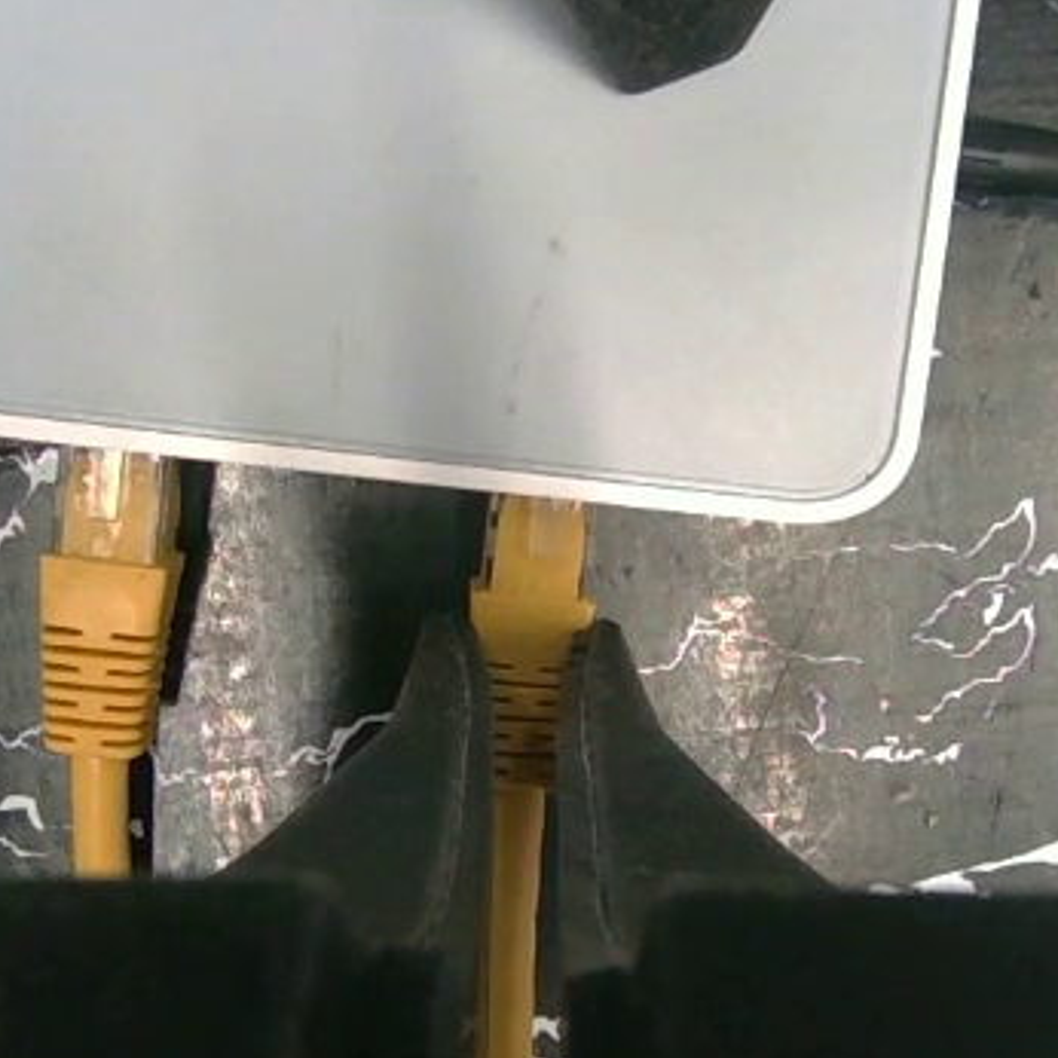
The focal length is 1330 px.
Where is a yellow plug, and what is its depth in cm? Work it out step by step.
Position in the image: (111, 570)
Edges: (44, 663), (163, 663)
Apparent span = 163 - 44 = 119 px
Physical span ~ 1.2 cm
Depth = focal length * physical span / apparent span = 1330 * 1.2 / 119 = 13.4 cm
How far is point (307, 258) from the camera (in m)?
0.129
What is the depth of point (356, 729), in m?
0.156
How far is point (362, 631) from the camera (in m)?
0.154
